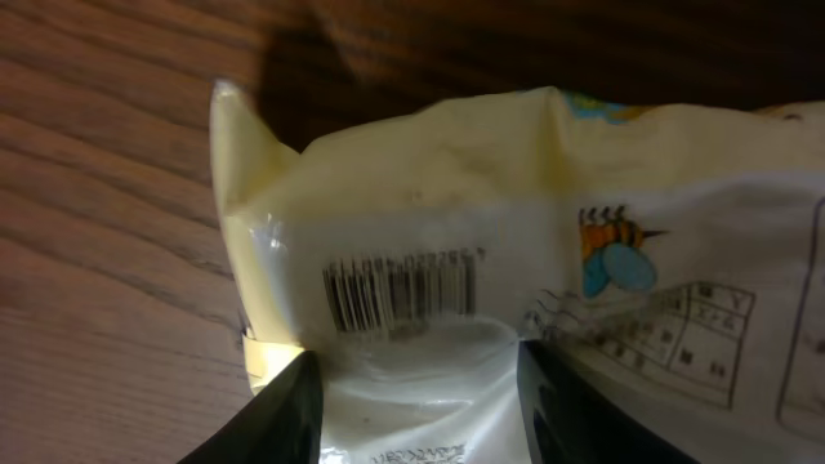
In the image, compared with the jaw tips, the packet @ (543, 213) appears higher.
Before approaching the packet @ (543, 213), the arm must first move 2.6 cm to the right and 4.0 cm up.
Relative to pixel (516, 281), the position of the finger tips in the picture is lower.
